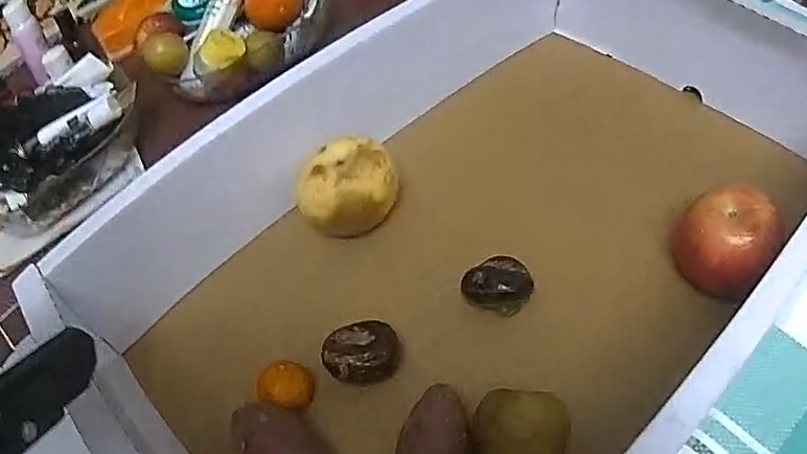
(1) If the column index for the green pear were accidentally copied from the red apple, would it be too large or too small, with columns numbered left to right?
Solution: too large
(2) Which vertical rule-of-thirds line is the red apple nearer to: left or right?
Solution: right
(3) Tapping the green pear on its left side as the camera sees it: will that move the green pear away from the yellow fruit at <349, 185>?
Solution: yes
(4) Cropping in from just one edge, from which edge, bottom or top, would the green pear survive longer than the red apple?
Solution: top
